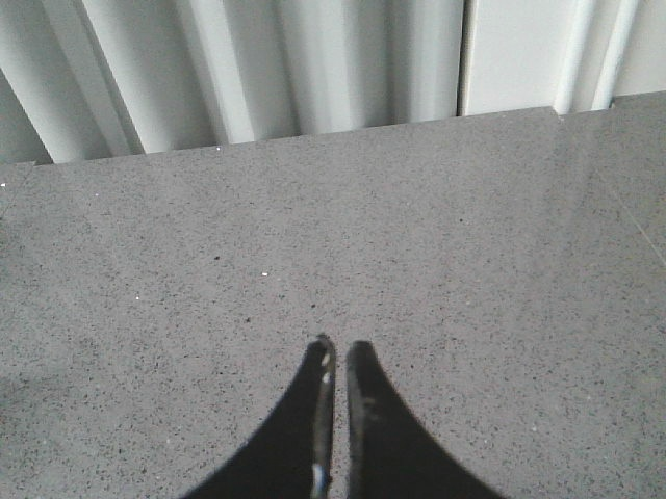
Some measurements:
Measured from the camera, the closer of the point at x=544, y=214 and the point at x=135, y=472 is the point at x=135, y=472.
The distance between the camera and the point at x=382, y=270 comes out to 48.4 centimeters.
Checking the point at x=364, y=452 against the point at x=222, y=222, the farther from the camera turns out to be the point at x=222, y=222.
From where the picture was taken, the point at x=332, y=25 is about 58.7 centimeters away.
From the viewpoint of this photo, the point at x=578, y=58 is 60.9 centimeters away.
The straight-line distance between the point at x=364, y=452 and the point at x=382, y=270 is 41.5 centimeters.
